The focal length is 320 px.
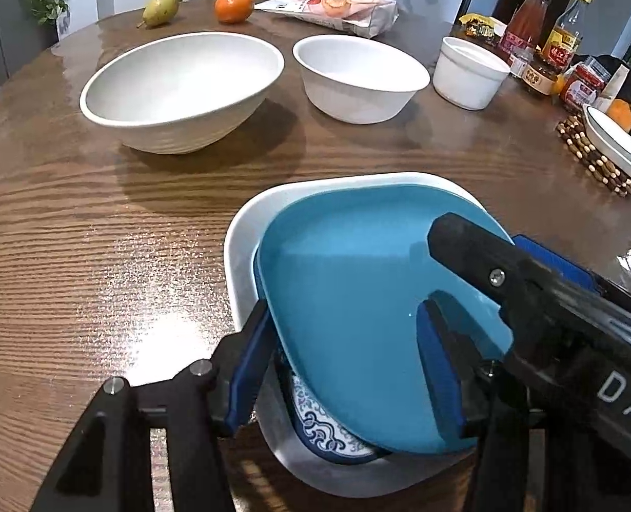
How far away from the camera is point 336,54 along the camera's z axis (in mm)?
242

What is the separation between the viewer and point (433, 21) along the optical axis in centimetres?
52.5

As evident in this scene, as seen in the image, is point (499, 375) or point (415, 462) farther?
point (415, 462)

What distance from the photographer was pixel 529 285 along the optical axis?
62 mm

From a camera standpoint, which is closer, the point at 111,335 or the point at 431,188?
the point at 111,335

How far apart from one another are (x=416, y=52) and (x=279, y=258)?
1.325ft

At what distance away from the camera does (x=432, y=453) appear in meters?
0.093

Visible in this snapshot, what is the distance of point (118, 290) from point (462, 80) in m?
0.331

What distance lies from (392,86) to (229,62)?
141 millimetres

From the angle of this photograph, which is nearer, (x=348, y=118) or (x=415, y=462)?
(x=415, y=462)

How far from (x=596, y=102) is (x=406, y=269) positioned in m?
0.495

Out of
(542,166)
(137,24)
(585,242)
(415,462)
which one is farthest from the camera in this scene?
(137,24)

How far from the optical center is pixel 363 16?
1.052ft

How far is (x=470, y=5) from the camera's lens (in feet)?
6.853

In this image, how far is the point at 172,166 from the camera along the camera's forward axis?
0.604 feet

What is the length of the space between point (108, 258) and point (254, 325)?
0.338 ft

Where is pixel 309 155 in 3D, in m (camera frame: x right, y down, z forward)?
(-0.005, -0.067, 0.204)

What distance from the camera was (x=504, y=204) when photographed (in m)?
0.204

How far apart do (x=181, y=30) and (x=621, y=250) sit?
1.967ft

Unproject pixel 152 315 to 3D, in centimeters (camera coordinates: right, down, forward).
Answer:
(-7.7, 2.9, 13.2)

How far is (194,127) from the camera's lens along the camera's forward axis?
13.9cm

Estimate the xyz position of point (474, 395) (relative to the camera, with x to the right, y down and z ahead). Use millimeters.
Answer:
(39, 37, 68)

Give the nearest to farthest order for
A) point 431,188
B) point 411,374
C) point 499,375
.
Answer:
point 499,375 → point 411,374 → point 431,188
